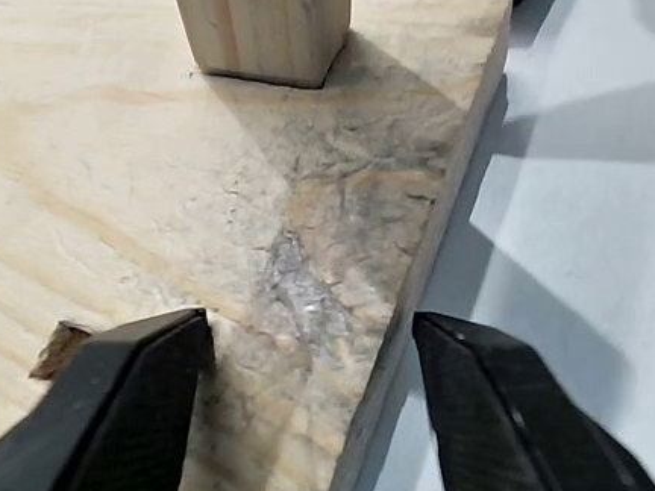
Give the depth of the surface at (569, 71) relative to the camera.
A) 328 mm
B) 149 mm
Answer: B)
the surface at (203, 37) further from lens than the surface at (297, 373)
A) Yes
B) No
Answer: A)
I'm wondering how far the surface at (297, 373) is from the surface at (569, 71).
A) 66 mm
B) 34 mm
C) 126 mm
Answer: C)
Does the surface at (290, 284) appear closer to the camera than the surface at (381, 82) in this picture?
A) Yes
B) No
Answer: A)
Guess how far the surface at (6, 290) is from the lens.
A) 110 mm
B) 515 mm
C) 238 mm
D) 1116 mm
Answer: A)
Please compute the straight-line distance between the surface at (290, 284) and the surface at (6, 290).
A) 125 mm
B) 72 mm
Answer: B)
